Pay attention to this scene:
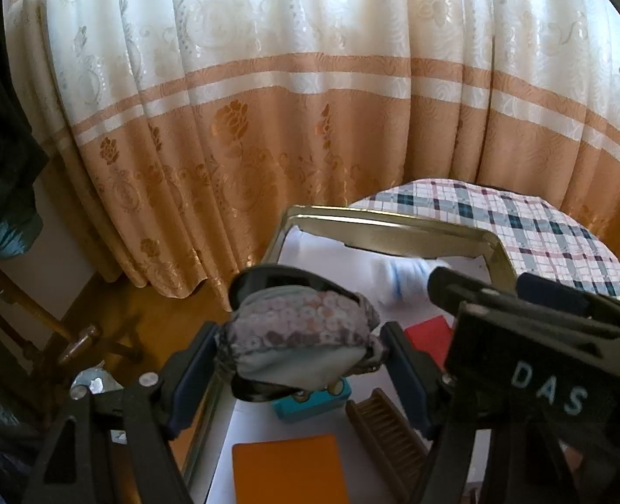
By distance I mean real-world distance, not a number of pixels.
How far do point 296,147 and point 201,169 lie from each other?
25.3cm

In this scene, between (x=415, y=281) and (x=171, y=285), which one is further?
(x=171, y=285)

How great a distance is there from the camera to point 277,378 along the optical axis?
7.0cm

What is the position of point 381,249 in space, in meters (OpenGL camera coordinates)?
(0.067, 0.002, -0.243)

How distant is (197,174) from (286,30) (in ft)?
1.262

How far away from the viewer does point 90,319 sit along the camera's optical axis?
886 millimetres

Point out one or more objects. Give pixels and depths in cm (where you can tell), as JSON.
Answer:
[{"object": "teal block", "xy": [312, 401]}, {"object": "brown comb", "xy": [386, 429], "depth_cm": 12.0}, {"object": "sequined grey pouch", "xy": [299, 342], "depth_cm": 7.3}, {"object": "gold-rimmed tray", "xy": [395, 230], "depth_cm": 23.2}, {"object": "orange card", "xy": [289, 477], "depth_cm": 6.7}, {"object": "red block", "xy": [431, 338], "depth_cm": 14.9}]

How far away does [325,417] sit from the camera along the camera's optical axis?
5.57 inches

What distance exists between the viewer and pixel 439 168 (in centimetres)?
40.1

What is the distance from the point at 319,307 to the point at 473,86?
1.360 feet

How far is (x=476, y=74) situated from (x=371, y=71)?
0.546 ft

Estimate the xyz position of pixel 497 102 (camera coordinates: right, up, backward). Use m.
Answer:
(0.285, 0.226, -0.283)

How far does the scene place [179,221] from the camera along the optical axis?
76.1cm

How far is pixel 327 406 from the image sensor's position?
0.135m

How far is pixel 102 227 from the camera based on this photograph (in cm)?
72.2

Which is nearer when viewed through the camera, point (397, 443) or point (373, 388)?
point (397, 443)

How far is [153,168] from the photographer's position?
0.606m
